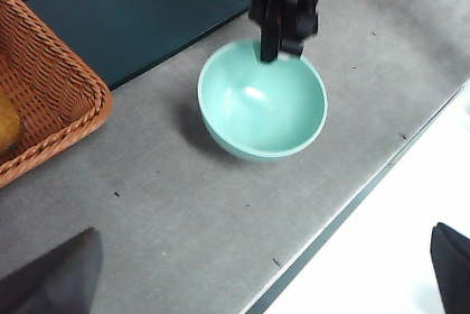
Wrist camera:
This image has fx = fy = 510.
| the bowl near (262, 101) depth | 53 centimetres |
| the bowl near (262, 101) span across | 13 centimetres |
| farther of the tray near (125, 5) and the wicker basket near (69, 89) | the tray |
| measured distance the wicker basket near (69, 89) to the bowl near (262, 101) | 19 centimetres |
